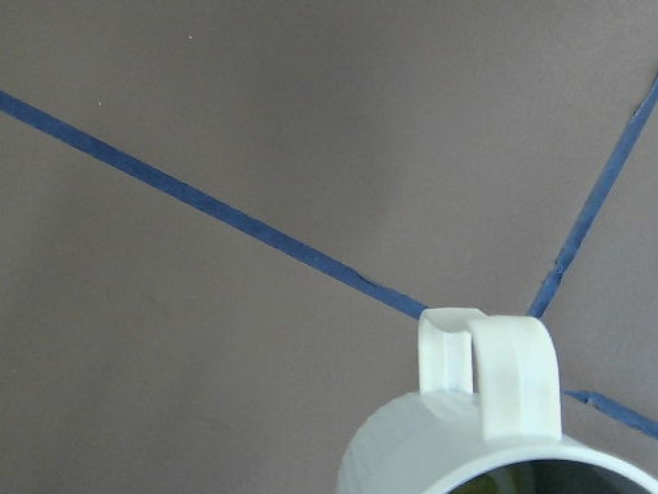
Query: What's the depth of the surface at x=133, y=143 in this frame? [inches]
Result: 13.2
Query: Give me the depth of the surface at x=149, y=266. [inches]
Result: 13.5
Query: How far into the scene is the surface at x=322, y=95, counting from the camera? [inches]
Result: 13.5
Query: Can you tell how far the surface at x=547, y=347 is from the camera? [inches]
Result: 6.0
Query: Need depth of the surface at x=263, y=70 from the camera. [inches]
Result: 13.3
Query: What distance separates the surface at x=128, y=188 from the surface at x=149, y=266? [inches]
Result: 1.8
